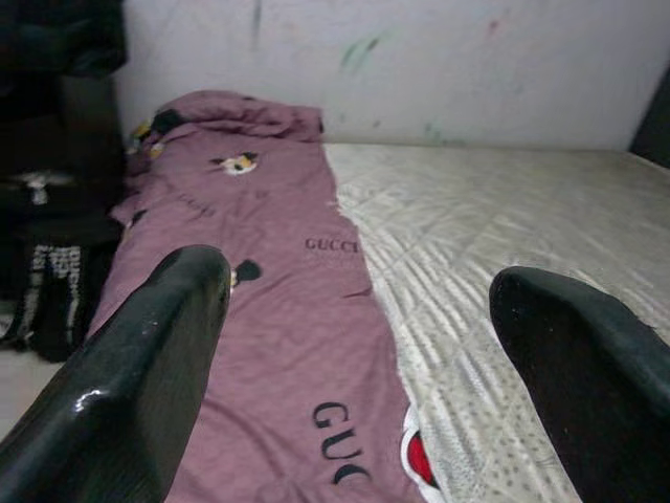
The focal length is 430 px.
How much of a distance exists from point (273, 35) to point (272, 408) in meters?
1.085

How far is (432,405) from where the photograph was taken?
1.828ft

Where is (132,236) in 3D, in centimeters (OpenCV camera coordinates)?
(-39.5, -2.8, 81.2)

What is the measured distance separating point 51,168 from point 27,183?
6.5 cm

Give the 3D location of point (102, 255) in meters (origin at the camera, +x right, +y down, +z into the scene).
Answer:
(-0.555, 0.010, 0.993)

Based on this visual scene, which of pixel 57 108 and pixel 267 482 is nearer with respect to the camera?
pixel 267 482

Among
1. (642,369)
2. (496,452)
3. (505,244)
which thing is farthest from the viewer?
(505,244)

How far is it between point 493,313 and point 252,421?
0.453m

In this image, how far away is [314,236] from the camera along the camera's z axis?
0.845 metres

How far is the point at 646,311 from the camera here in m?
0.776

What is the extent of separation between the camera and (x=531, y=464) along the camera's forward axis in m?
0.498

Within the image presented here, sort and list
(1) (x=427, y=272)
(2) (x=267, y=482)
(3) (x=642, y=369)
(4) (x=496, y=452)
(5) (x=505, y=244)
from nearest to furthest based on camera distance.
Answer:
(3) (x=642, y=369) < (2) (x=267, y=482) < (4) (x=496, y=452) < (1) (x=427, y=272) < (5) (x=505, y=244)

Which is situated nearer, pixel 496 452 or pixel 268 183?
pixel 496 452

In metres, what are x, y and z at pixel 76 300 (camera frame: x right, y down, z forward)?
(-0.607, 0.115, 0.981)

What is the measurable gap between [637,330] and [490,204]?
1118mm

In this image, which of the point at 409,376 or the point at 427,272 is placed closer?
the point at 409,376

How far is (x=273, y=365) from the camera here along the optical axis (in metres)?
0.571

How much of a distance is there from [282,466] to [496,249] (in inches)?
25.93

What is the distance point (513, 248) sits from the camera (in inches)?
36.43

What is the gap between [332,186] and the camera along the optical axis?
1051 mm

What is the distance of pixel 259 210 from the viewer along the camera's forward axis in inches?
35.61

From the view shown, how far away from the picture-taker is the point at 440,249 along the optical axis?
88.9 centimetres

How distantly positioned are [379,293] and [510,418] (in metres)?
0.285
